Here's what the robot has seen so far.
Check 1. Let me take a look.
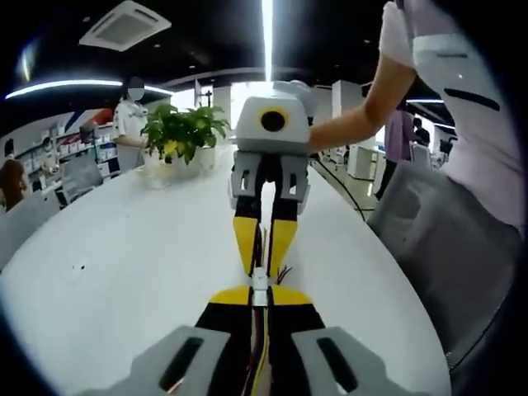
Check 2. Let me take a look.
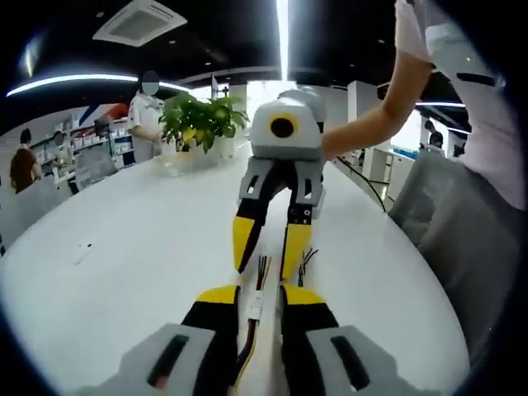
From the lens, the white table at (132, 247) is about 8.5 inches away.
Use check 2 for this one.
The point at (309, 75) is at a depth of 161.9 inches.
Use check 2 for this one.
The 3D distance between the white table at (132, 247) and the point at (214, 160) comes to 20.5 inches.
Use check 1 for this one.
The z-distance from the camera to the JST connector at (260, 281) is 4.7 inches.
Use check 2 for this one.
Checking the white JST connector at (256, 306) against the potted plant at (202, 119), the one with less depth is the white JST connector.
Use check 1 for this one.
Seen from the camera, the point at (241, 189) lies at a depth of 6.5 inches.
